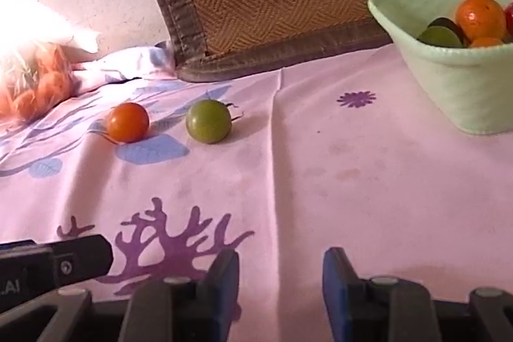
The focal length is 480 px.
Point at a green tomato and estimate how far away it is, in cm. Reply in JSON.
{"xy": [209, 120], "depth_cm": 29.6}
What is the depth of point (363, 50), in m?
0.399
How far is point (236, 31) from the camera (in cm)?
48.7
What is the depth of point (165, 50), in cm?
49.0
